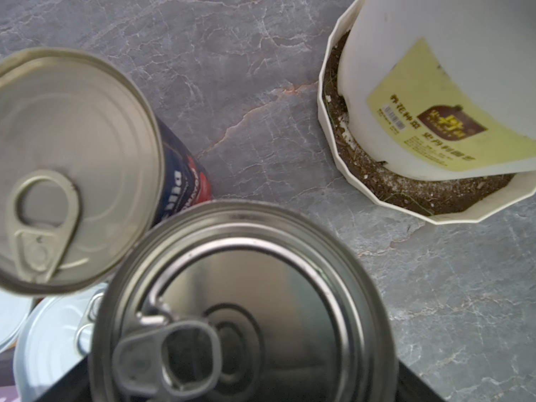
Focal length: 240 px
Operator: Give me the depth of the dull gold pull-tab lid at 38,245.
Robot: 7 centimetres, roughly.
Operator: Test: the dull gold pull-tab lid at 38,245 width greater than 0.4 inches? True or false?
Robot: True
